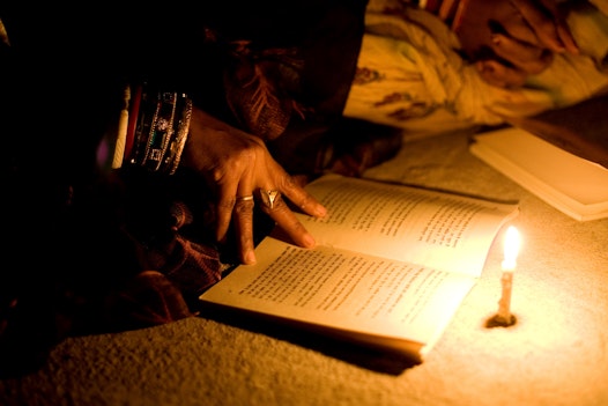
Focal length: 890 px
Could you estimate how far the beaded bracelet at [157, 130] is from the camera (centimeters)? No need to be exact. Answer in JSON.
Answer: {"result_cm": 71}
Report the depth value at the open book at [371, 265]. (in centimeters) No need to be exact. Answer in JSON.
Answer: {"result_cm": 69}
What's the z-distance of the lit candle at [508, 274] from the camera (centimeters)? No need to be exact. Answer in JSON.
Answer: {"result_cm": 61}
